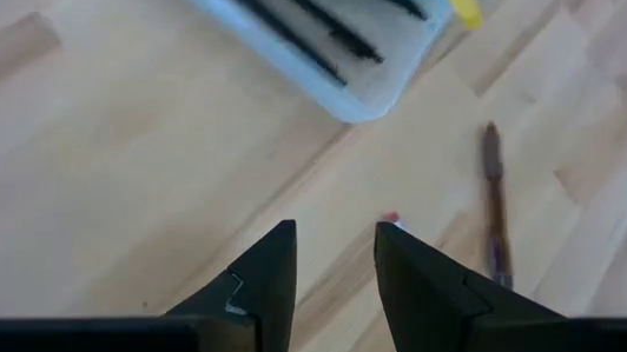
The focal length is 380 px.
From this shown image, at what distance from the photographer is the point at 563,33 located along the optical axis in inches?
14.31

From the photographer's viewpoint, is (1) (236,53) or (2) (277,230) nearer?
(2) (277,230)

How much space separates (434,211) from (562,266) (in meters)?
0.126

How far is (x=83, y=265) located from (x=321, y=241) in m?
0.133

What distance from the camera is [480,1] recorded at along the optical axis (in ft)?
1.095

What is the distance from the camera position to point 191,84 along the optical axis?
0.752 ft

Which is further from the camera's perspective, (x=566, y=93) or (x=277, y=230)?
(x=566, y=93)

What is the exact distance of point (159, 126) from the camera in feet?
0.716

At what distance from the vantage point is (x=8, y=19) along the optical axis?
199 millimetres

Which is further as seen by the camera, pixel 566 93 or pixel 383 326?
pixel 566 93

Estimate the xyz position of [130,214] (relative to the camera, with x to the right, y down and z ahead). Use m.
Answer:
(-0.100, 0.021, 0.205)

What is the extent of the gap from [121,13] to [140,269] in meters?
0.150

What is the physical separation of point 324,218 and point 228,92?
100 millimetres

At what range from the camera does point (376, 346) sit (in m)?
0.242

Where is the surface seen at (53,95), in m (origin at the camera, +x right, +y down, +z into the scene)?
(-0.142, -0.044, 0.201)

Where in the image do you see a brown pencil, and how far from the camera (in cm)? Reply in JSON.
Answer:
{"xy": [495, 205], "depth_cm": 29.4}

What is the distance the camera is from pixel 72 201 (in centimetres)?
19.5

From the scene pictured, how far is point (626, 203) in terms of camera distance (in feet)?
1.149
